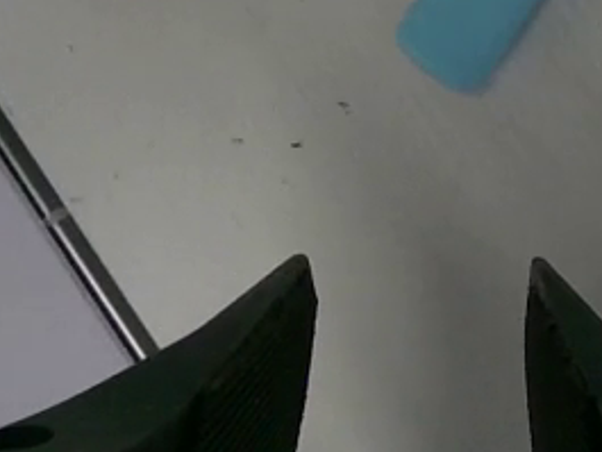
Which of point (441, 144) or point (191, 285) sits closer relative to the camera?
point (441, 144)

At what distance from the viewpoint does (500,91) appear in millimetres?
210

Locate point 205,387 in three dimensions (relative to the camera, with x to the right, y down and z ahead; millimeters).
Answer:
(-9, 16, 95)

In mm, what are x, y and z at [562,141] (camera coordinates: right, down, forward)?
(62, -20, 206)

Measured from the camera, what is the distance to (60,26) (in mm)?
272

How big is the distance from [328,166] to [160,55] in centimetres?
5.9

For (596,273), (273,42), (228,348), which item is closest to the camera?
(228,348)

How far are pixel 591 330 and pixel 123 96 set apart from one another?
0.189 m

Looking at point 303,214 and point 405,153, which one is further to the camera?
point 303,214

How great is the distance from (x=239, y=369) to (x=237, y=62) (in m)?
0.156

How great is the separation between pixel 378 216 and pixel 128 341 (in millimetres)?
100

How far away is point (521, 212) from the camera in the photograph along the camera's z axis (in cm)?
21.6

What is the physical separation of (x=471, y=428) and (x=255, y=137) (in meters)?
0.099

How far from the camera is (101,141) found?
277 millimetres

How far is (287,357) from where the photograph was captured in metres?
0.128

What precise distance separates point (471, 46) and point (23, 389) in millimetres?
205

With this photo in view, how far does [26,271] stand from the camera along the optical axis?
12.01 inches

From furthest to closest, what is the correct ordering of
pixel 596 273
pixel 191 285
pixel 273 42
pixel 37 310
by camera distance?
pixel 37 310 > pixel 191 285 > pixel 273 42 > pixel 596 273

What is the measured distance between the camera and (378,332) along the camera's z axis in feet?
0.811

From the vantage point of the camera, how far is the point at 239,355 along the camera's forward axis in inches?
4.10

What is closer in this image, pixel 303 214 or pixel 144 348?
pixel 303 214

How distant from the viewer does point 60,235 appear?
295 mm

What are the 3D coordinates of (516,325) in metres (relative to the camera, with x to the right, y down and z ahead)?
(0.055, 0.026, 0.225)
